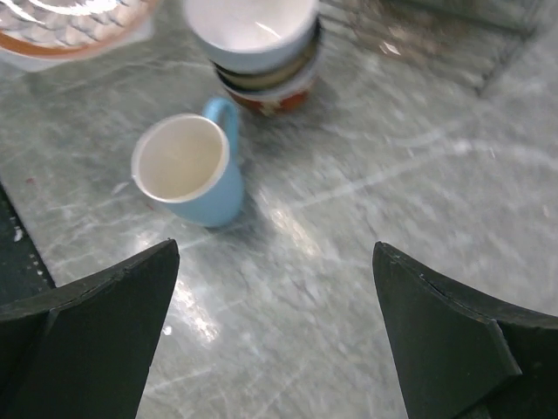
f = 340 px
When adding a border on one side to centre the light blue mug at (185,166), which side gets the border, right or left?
left

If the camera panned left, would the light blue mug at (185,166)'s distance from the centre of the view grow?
no

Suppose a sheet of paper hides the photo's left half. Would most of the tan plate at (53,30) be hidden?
yes

